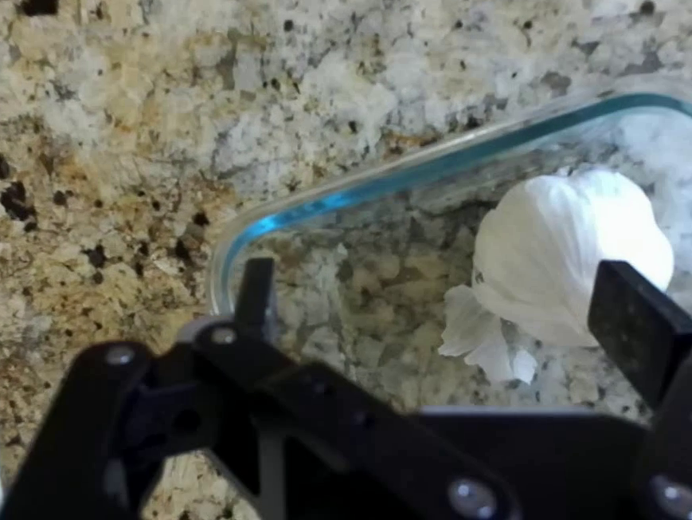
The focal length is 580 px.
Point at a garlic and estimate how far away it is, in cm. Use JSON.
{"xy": [566, 222], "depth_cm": 18.2}
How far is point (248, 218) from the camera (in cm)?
25.2
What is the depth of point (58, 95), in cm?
27.0
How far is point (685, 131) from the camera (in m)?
0.206
